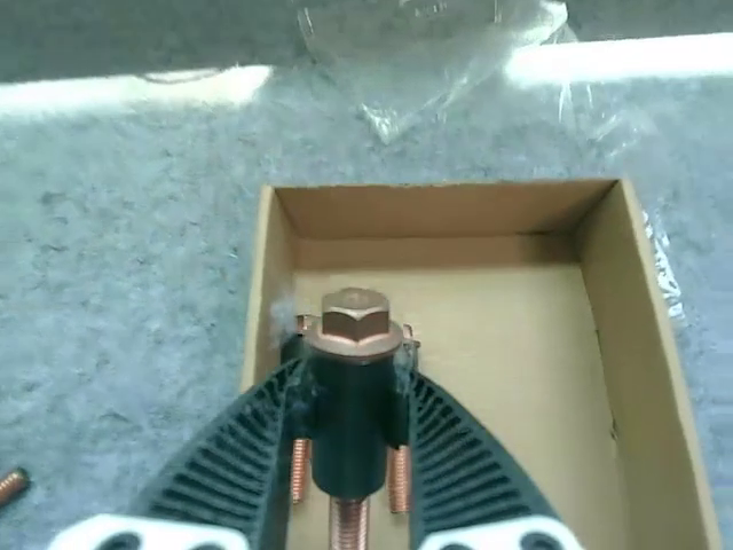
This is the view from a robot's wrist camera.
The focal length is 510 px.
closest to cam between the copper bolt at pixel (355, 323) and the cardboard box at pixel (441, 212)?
the copper bolt
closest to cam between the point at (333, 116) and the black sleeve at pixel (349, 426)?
the black sleeve at pixel (349, 426)
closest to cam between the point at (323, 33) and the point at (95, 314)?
the point at (95, 314)
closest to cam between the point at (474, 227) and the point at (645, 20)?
the point at (474, 227)
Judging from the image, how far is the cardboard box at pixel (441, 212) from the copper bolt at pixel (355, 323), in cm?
13.5cm
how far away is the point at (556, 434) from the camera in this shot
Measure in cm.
21.9cm
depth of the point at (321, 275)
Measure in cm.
24.7cm
